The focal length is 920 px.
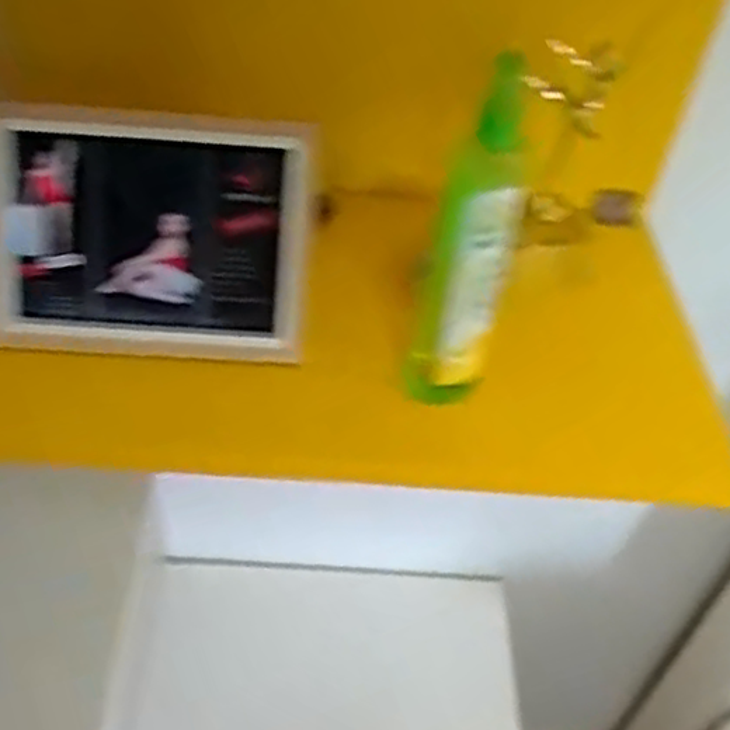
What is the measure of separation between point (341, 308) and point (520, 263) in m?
0.128

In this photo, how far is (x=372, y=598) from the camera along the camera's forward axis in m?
1.080

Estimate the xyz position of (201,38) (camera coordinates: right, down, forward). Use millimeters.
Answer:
(-92, -183, 521)

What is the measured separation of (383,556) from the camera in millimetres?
1049

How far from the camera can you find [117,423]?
50.4 cm

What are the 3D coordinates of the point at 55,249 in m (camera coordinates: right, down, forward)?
(-0.176, -0.066, 0.520)

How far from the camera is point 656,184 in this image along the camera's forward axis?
0.716m

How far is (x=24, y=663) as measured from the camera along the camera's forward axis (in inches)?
30.05

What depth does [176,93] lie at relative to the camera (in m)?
0.601

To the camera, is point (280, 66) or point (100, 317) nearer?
point (100, 317)

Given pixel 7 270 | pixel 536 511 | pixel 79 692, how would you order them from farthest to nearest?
pixel 536 511
pixel 79 692
pixel 7 270

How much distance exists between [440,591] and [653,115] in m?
0.633

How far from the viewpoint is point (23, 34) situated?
508mm

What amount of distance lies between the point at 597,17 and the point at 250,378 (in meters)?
0.289

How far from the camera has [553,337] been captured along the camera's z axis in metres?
0.599

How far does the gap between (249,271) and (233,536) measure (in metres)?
0.519

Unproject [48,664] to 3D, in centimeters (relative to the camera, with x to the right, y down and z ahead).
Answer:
(-26.8, 25.4, 76.6)

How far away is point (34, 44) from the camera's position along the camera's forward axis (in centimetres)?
51.8

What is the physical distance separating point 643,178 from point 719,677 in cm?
64.5

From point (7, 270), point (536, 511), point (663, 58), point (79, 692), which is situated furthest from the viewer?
point (536, 511)

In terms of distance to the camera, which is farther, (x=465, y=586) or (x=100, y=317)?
(x=465, y=586)

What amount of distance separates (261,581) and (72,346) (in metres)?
0.589

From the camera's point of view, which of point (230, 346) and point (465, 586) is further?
point (465, 586)
